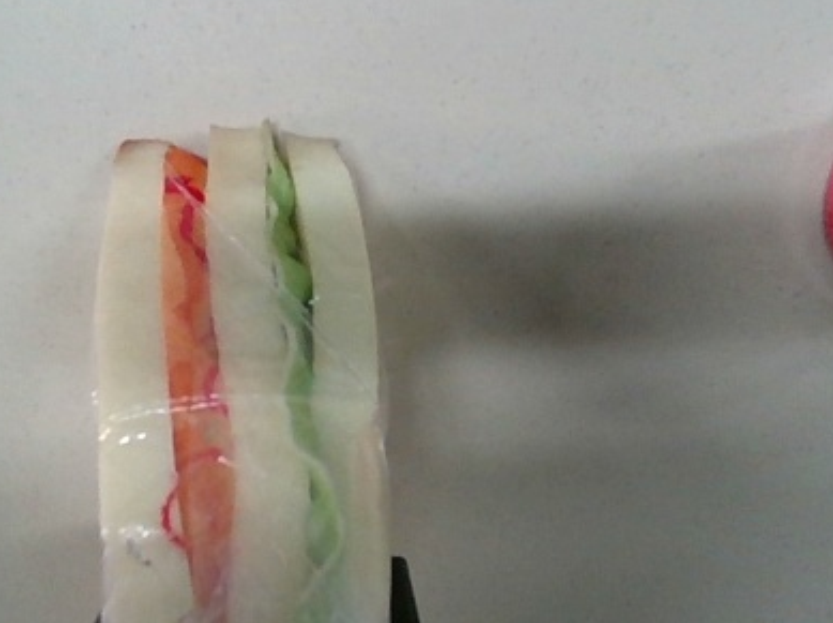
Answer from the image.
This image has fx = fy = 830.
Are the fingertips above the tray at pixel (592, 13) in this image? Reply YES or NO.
NO.
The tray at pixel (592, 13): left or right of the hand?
Right, as far as I can tell.
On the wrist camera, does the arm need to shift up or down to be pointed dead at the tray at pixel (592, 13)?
Up in the wrist-cam view.
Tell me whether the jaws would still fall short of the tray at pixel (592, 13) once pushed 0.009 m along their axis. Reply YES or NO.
YES
